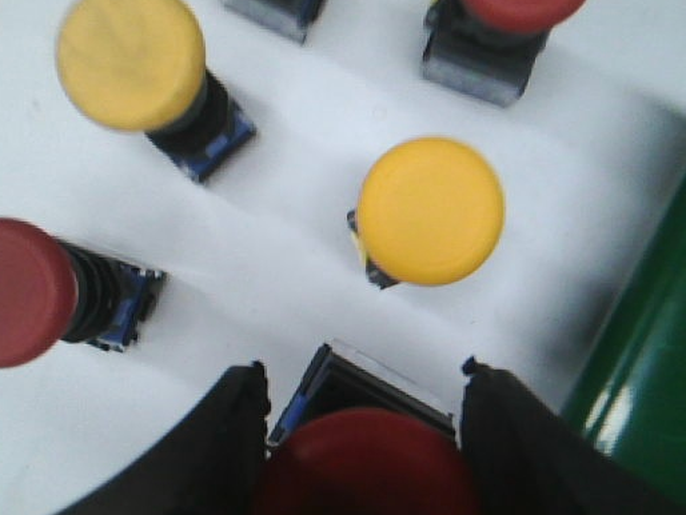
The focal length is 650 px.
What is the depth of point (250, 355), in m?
0.241
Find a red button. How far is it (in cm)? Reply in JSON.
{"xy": [8, 291], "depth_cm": 16.7}
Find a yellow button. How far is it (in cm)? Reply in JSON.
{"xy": [433, 206], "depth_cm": 16.7}
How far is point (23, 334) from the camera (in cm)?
16.7
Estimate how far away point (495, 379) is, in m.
0.118
